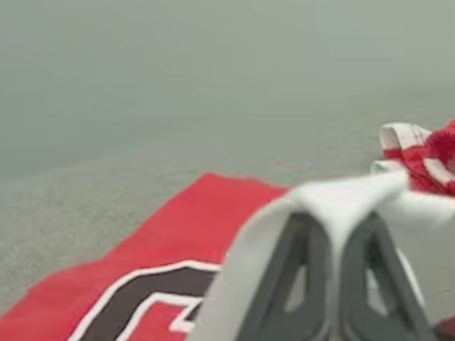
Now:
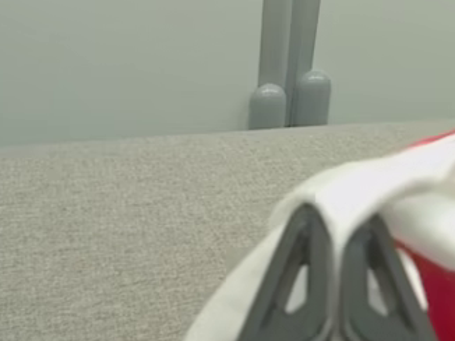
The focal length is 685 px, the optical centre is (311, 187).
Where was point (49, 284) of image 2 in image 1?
out of view
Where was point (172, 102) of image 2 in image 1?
out of view
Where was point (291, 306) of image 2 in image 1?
on the gripper
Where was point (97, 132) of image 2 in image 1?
out of view
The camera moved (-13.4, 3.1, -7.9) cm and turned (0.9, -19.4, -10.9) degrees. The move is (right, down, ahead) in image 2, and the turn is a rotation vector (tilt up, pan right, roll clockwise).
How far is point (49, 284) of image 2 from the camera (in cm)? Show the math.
In image 1: out of view, so can't triangulate
Depth by eye ~ 26.1 cm
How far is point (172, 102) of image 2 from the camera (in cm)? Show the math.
In image 1: out of view, so can't triangulate
Depth by eye ~ 67.9 cm
